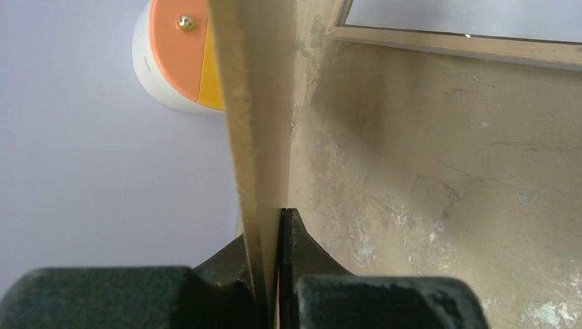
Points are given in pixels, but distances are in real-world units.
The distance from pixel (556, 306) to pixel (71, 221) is 68.1 cm.
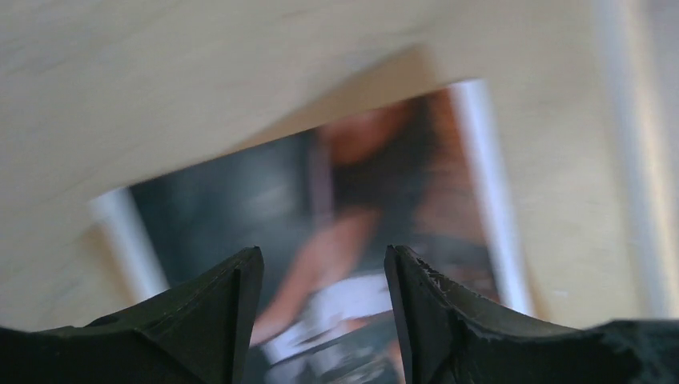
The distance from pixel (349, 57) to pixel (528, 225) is 19.0 cm.
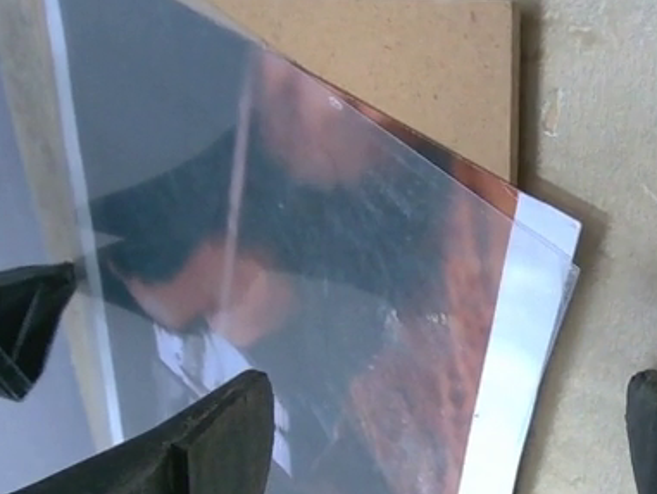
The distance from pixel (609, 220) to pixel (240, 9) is 13.8 cm.
